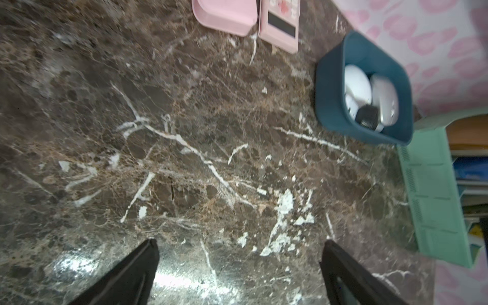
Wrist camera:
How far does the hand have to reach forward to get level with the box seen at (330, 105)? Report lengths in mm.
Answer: It's 232 millimetres.
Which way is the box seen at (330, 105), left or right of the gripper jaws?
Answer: I'm going with right.
